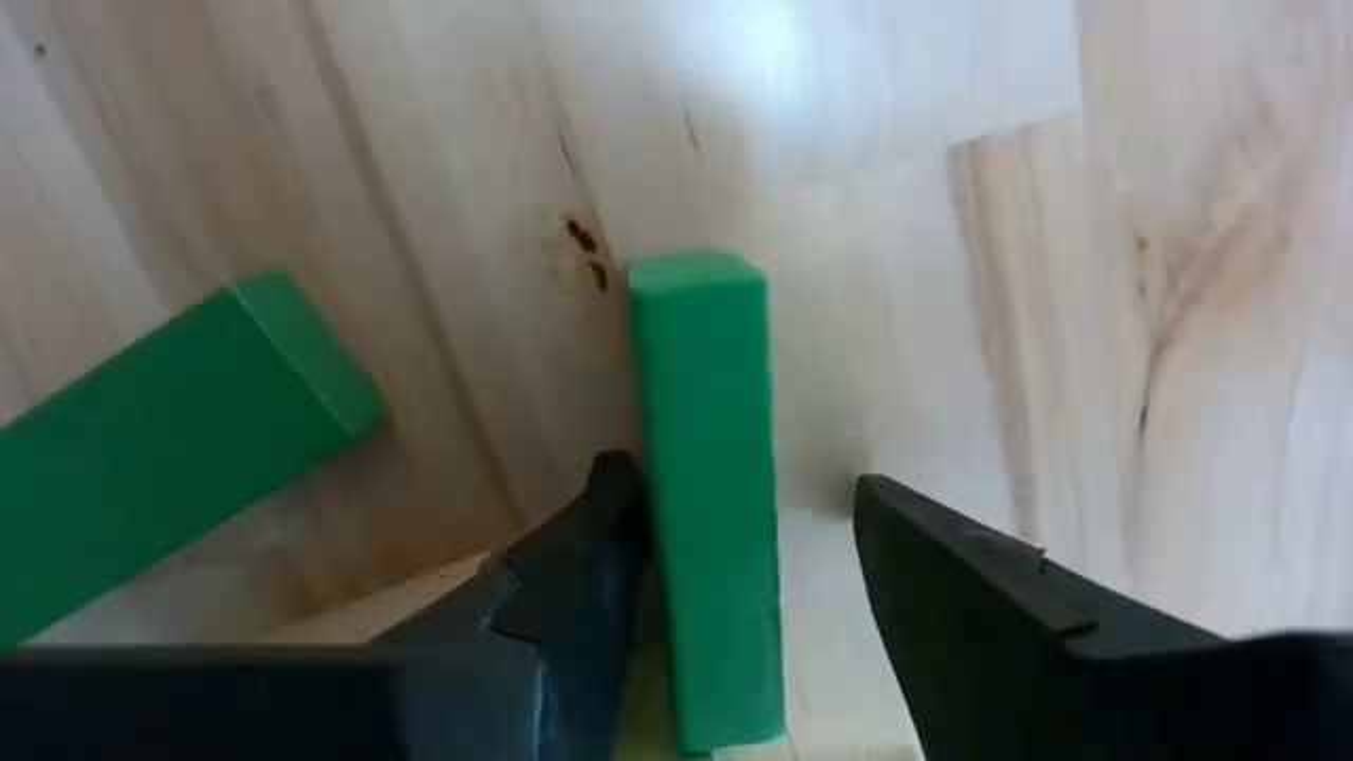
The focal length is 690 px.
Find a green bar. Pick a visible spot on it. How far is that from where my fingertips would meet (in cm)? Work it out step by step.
Where the fingertips would meet: at (759, 500), depth: about 10.9 cm
Green bar: at (172, 457), depth: about 8.5 cm
Ahead = object depth - fingertip depth = 8.5 - 10.9 = -2.4 cm
Right of the fingertips: about -7.6 cm
Down from the fingertips: about -0.9 cm
Total distance = sqrt(ahead^2 + right^2 + down^2) = sqrt((-2.4)^2 + (-7.6)^2 + (-0.9)^2) = 8.0 cm
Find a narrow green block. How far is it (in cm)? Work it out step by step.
Location: (705, 457)
Edges: (651, 505), (775, 498)
Span in pixels = sqrt((775 - 651)^2 + (505 - 498)^2) = 124 px
Physical span: about 1.5 cm
Depth = focal length * physical span / span in pixels = 690 * 1.5 / 124 = 8.3 cm
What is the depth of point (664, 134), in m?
0.09
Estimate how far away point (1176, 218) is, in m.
0.10
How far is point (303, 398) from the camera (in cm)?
8.6
